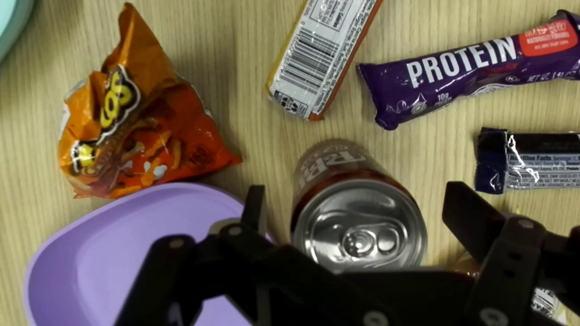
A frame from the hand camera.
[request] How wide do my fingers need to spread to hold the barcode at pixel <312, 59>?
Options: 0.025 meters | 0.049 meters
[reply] 0.025 meters
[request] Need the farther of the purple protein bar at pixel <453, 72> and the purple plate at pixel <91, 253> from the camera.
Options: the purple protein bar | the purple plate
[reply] the purple plate
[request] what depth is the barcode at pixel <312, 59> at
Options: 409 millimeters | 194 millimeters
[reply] 194 millimeters
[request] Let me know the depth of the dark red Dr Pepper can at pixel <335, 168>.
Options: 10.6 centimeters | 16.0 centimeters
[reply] 16.0 centimeters
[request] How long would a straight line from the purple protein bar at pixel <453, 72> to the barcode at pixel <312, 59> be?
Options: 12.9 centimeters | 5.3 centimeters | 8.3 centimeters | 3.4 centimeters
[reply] 8.3 centimeters
